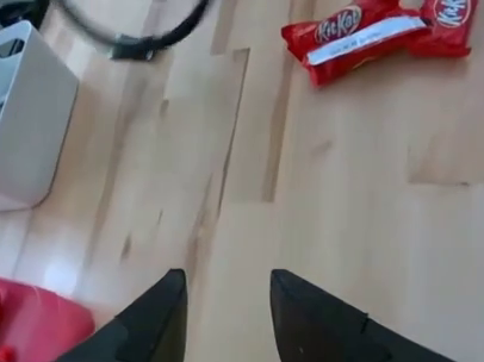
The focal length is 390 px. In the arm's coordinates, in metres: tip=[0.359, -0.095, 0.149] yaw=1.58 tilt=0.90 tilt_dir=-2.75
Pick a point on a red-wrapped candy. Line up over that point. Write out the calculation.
Red-wrapped candy: pixel (446, 36)
Going straight down, the gripper lands at: (321, 351)
Offset right in the image ≈ 0.115 m
Offset up in the image ≈ 0.191 m
Image right, in the arm's axes = (cos(yaw), sin(yaw)) = (cos(1.58), sin(1.58)) = (-0.009, 1.000)
Image up, in the arm's axes = (-sin(yaw), cos(yaw)) = (-1.000, -0.009)
Move = offset right * image right + offset up * image up = 0.115 * (-0.009, 1.000) + 0.191 * (-1.000, -0.009) = (-0.192, 0.113) m
New position = tip + move = (0.359, -0.095) + (-0.192, 0.113) = (0.167, 0.018) m
Length of the move = sqrt((-0.192)^2 + 0.113^2) = 0.223 m
Lined up already (within 0.02 m)? 0.223 >= 0.02, so no
